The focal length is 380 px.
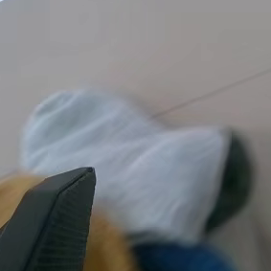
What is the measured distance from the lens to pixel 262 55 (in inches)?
9.39

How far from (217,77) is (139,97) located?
5.7cm

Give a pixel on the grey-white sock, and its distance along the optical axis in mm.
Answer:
[131, 161], 173 mm

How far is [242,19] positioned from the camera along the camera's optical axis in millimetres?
278

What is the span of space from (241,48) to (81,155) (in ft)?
0.43

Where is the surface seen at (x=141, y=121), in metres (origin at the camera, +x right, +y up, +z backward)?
(0.004, 0.008, -0.217)

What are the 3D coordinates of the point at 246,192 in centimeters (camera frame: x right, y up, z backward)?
(5.0, -2.5, -16.5)

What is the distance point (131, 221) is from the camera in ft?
0.47

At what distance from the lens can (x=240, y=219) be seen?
161 millimetres

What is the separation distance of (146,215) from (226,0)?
23.3 centimetres

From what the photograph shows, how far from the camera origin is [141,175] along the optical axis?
158 mm

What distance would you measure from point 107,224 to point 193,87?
13.0cm

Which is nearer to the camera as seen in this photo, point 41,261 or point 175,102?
point 41,261

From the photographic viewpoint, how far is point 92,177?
4.27 inches

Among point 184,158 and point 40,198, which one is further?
point 184,158

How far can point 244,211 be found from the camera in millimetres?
163

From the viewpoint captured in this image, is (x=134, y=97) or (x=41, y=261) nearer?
(x=41, y=261)

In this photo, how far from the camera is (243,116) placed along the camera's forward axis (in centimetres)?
20.8
